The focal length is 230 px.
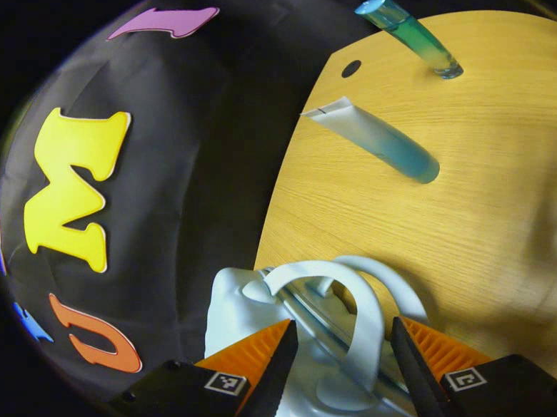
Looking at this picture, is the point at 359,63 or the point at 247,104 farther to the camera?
the point at 247,104

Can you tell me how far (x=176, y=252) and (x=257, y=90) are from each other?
1.346ft

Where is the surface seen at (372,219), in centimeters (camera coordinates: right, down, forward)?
(10.3, 1.4, 23.7)

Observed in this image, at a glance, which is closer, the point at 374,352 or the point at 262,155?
the point at 374,352

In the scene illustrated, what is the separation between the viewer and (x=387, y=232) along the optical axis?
21.3 cm

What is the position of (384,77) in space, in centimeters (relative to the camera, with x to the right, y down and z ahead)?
(14.1, -23.9, 27.3)

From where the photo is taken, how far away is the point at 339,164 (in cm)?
31.6

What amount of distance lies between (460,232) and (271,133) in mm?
427

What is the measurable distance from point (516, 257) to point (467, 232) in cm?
5.0

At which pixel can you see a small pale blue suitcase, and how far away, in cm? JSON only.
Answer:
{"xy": [233, 311], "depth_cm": 16.6}

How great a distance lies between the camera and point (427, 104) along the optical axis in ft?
0.646

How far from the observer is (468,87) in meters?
0.147

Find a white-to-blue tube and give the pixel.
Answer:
(383, 144)

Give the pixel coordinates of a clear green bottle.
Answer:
(412, 35)

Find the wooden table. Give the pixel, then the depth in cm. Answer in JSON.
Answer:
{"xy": [497, 204], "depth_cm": 11.5}

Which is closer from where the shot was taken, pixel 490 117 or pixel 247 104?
pixel 490 117

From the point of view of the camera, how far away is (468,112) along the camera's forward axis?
5.83 inches

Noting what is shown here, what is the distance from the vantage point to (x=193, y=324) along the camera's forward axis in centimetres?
46.6

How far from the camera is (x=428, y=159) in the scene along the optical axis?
0.530ft

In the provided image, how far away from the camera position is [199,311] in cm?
47.1

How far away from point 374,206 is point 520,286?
7.06 inches
